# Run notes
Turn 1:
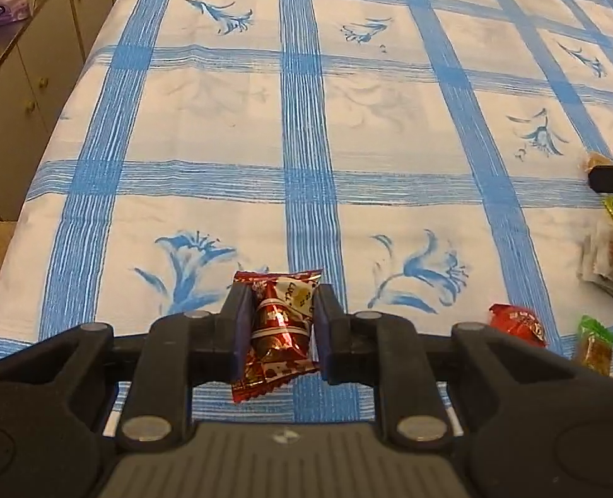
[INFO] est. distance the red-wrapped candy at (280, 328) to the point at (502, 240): 7 inches
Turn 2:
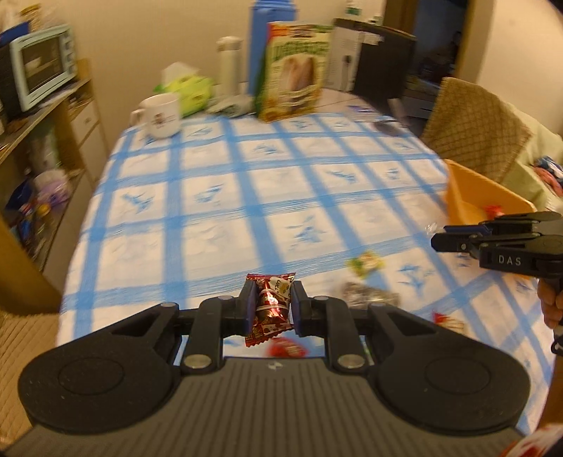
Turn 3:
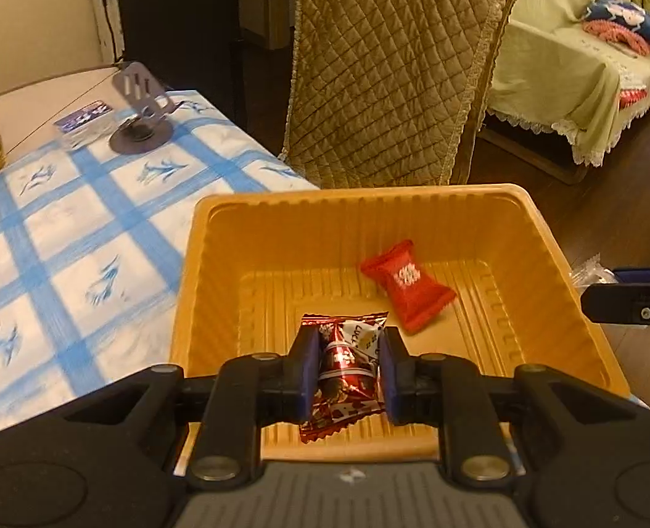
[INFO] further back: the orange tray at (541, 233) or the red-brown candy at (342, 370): the orange tray
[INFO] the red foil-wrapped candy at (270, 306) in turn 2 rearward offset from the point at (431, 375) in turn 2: 3 inches
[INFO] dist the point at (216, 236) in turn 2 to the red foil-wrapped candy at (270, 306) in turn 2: 9 inches
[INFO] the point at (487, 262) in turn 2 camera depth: 6 inches
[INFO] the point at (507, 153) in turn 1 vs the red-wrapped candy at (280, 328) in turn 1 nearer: the red-wrapped candy at (280, 328) in turn 1
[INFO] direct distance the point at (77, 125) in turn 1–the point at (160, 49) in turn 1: 3 inches
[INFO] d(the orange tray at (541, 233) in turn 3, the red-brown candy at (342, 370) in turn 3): 10 inches
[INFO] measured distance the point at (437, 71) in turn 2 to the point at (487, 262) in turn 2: 181 inches
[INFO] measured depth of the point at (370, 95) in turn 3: 32 inches
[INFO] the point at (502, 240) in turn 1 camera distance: 10 inches
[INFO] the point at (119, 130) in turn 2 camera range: 46 inches
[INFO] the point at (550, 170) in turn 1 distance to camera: 11 inches
